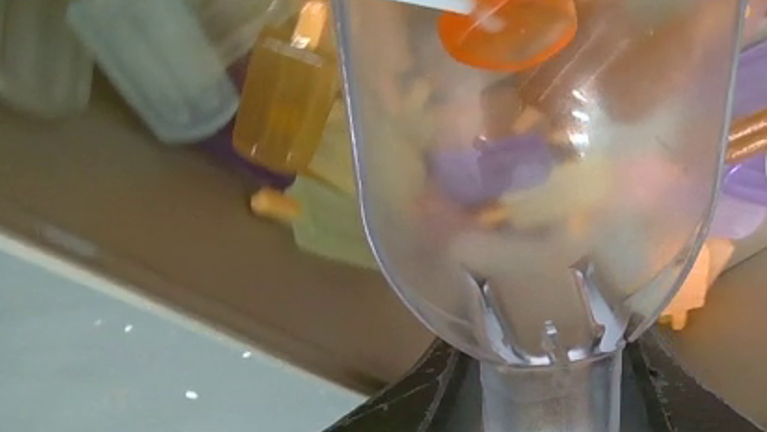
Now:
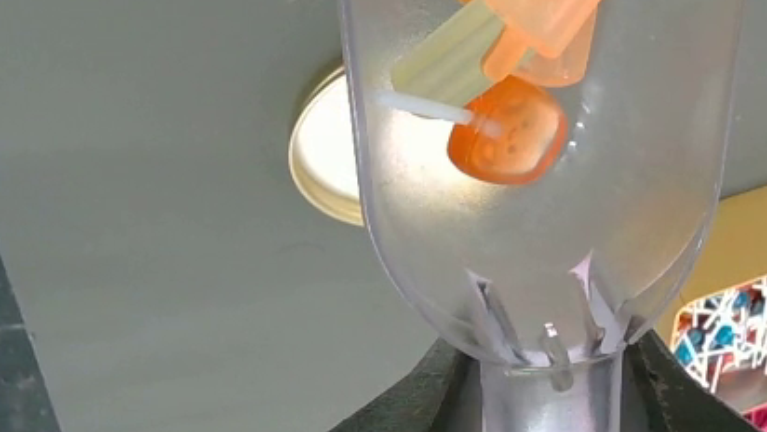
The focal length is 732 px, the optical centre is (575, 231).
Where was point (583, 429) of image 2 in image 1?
moved
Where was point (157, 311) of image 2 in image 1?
out of view
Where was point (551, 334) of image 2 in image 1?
moved
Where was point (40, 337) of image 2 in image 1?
out of view
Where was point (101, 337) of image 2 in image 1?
out of view
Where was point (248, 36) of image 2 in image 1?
out of view
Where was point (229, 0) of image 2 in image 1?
out of view
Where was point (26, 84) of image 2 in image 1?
out of view
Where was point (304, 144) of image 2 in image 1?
out of view
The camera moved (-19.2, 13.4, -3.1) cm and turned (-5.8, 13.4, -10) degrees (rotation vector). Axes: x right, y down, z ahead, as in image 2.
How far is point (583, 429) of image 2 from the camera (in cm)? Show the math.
Match in image 1: it moved, so can't triangulate
Estimated depth ≈ 12.3 cm
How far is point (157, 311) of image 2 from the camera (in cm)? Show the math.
Match in image 1: out of view, so can't triangulate
Estimated depth ≈ 30.0 cm
